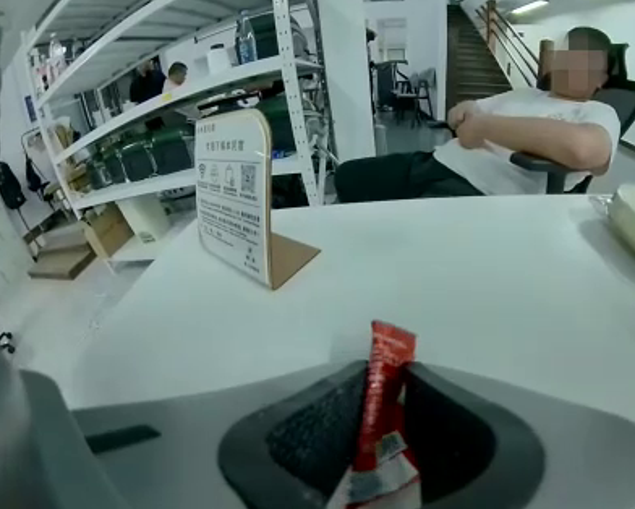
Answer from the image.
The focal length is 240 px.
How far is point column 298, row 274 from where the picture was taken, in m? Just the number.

0.18

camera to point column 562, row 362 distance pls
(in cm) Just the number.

8

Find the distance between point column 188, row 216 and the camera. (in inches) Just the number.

78

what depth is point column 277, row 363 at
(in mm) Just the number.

131

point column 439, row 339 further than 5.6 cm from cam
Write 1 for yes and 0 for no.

1

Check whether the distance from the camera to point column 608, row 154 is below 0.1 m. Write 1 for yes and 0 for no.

0

